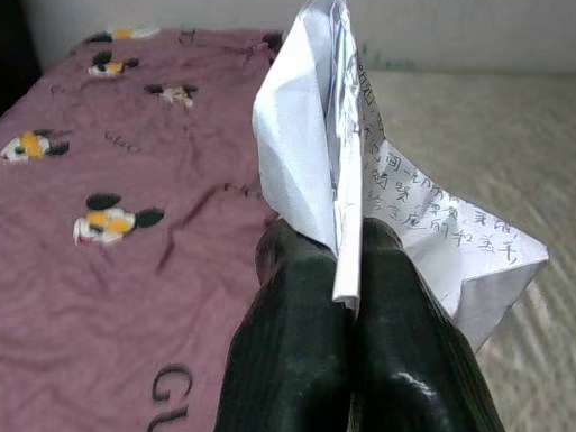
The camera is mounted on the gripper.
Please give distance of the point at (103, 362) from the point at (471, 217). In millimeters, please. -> About 481mm
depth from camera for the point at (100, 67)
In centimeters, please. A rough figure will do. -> About 116cm
